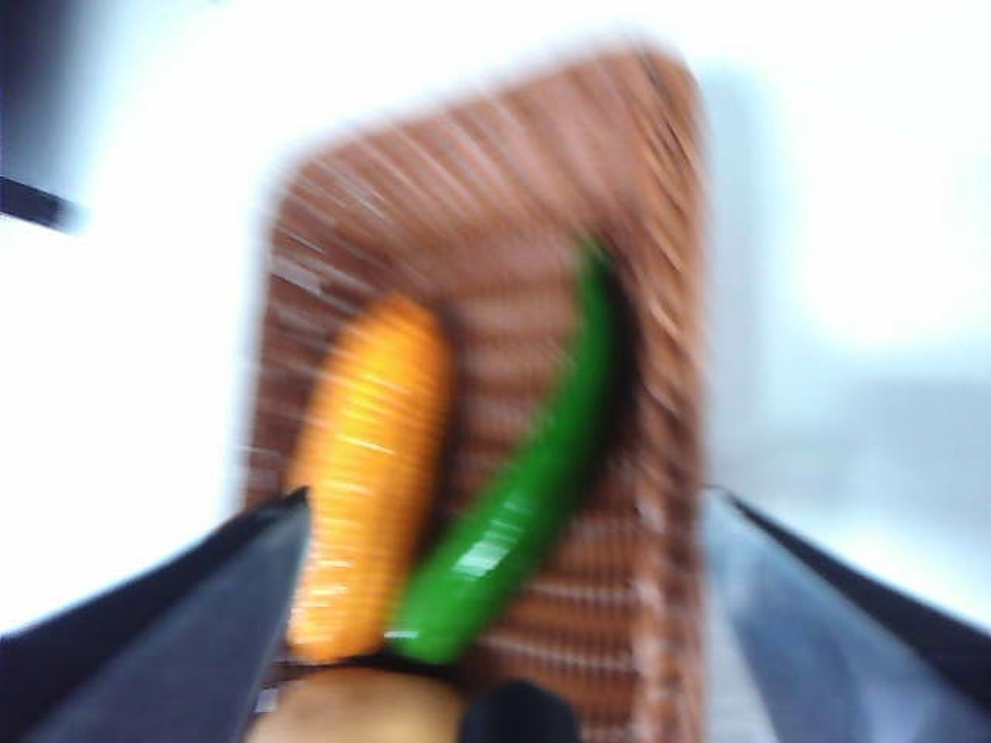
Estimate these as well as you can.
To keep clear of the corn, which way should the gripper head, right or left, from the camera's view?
right
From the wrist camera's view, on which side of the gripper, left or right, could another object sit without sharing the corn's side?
right
